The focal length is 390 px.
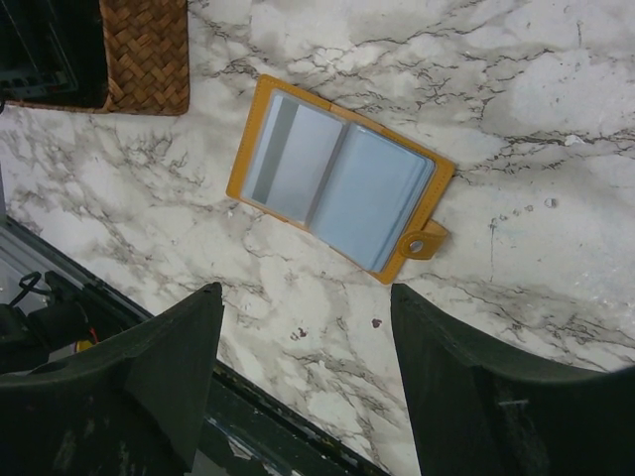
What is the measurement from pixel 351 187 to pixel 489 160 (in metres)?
0.10

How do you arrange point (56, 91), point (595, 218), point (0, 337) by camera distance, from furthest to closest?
point (0, 337)
point (56, 91)
point (595, 218)

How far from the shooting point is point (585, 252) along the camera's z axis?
9.07 inches

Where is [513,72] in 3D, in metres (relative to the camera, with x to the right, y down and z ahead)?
(0.114, -0.099, 0.227)

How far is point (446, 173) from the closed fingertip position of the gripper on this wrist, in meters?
0.15

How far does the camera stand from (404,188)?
0.27 meters

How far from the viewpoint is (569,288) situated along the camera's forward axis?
24.0 cm

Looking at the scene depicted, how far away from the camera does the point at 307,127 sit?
286mm

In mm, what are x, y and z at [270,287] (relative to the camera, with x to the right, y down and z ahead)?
(-48, 44, 370)

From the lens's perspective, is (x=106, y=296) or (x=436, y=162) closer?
(x=436, y=162)

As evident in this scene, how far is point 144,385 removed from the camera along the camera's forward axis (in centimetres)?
8.3

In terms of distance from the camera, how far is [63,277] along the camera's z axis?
1.915 feet

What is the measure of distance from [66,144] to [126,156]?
0.412ft

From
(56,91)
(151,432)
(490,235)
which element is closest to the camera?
(151,432)

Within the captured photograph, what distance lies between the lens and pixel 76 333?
21.43 inches

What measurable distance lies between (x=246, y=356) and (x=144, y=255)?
0.18m

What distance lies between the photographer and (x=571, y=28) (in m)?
0.21

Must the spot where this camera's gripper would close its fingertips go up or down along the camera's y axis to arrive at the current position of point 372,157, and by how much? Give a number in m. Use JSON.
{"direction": "up", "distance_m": 0.078}

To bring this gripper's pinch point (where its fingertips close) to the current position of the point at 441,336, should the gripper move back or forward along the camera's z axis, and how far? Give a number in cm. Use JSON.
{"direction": "back", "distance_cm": 5.8}

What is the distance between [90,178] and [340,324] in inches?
14.68

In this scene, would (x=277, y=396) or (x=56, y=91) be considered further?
(x=277, y=396)

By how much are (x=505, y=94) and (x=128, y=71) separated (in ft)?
0.91

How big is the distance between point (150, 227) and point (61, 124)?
0.20m

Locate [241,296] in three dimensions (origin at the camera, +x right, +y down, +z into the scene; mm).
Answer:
(-80, 56, 394)

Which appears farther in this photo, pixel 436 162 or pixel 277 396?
pixel 277 396

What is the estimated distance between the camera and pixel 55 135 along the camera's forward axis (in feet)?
1.65

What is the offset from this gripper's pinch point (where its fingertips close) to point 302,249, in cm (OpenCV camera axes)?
(-1.0, -1.2, 19.0)
